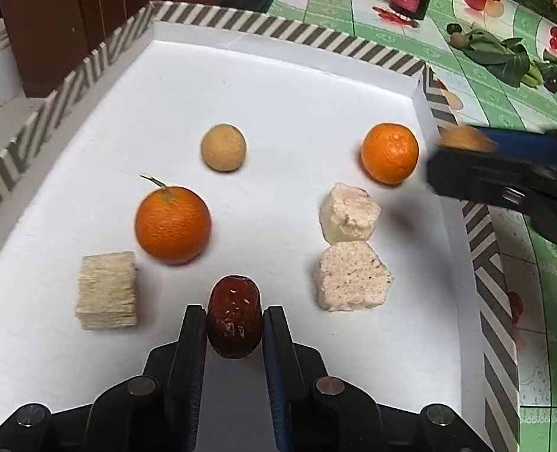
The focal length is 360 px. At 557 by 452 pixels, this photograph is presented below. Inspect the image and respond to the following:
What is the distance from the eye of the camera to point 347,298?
0.14 m

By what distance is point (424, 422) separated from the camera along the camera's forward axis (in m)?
0.07

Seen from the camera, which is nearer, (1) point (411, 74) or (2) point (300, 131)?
(2) point (300, 131)

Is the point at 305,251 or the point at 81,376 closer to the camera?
the point at 81,376

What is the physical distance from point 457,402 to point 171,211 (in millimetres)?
146

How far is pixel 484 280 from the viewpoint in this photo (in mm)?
148

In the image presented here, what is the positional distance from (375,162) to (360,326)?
0.291 ft

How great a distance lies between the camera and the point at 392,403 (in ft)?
0.43

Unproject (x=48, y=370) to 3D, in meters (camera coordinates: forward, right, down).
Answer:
(0.111, -0.086, 0.056)

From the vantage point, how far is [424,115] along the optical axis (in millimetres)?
246

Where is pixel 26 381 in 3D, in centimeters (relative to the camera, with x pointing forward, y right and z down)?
(10.6, -9.4, 6.0)

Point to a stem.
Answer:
(155,181)

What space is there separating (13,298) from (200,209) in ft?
0.30

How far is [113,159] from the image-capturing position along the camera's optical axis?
0.18m

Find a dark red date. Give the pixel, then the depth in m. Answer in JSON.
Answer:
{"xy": [234, 316], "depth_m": 0.114}

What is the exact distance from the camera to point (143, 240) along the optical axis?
13.3 centimetres

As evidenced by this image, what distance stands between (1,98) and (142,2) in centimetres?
84.6

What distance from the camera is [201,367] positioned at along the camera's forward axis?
9.7 centimetres
